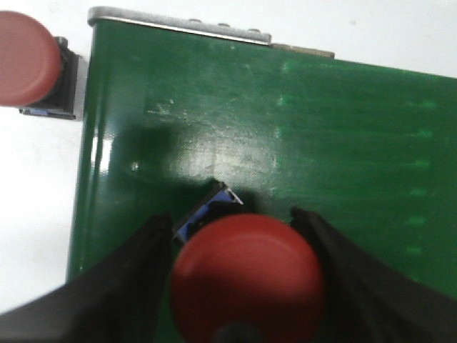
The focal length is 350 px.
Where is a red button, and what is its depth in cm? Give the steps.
Pixel: (29, 49)
Opposite edges: (30, 17), (30, 103)
Size in pixels = 103 − 17 = 86 px
Real size ≈ 3.4 cm
Depth = focal length × real size ÷ size in pixels = 350 × 3.4 ÷ 86 = 13.8 cm
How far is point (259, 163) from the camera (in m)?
0.16
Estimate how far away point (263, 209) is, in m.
0.16
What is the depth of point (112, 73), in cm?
15.1
